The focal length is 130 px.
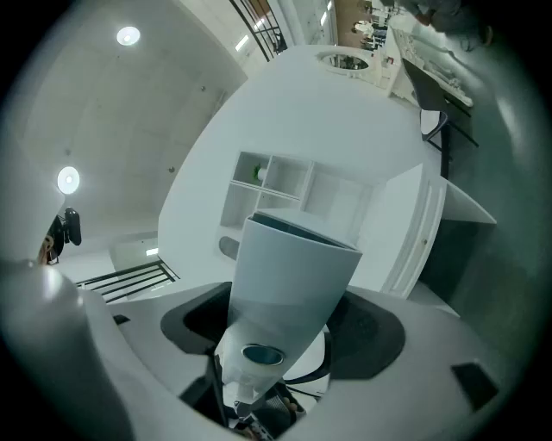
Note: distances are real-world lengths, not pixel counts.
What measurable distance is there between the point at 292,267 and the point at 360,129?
1.091 m

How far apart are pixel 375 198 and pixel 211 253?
68.04 inches

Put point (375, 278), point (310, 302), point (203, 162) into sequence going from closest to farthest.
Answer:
point (310, 302)
point (375, 278)
point (203, 162)

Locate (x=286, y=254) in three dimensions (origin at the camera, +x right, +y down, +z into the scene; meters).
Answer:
(0.004, 0.014, 0.053)

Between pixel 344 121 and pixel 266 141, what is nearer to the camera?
pixel 344 121

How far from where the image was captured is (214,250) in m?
1.125

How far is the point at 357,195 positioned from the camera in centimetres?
93.1

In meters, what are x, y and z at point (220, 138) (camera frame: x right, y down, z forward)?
(-0.699, -1.013, 1.367)

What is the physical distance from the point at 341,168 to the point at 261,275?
98.0 cm

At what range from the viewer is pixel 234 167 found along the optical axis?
1024mm

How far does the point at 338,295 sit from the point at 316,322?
2.1cm

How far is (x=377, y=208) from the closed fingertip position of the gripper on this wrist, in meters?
0.942

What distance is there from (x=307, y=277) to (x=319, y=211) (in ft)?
3.465

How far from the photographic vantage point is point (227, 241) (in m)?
1.070

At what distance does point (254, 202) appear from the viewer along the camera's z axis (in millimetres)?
1232

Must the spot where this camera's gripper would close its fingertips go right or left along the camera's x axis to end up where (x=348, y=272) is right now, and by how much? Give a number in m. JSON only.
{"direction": "right", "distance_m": 0.042}

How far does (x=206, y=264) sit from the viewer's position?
1495mm

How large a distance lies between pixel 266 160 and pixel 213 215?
2.823 feet

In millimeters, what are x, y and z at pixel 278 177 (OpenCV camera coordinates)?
(6, -386, 1138)

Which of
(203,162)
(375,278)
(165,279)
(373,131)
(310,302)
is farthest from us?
(165,279)

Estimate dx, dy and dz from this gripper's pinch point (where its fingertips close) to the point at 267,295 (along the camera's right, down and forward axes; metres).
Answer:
(0.002, -0.017, -0.049)

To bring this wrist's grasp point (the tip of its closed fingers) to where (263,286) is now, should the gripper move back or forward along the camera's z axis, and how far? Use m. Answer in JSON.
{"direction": "back", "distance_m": 0.049}

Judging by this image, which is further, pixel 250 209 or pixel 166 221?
pixel 166 221

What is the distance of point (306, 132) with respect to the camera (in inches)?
38.59

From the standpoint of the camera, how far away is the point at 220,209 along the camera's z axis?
4.498 feet

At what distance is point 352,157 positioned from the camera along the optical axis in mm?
778

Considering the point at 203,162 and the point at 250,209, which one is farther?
the point at 203,162
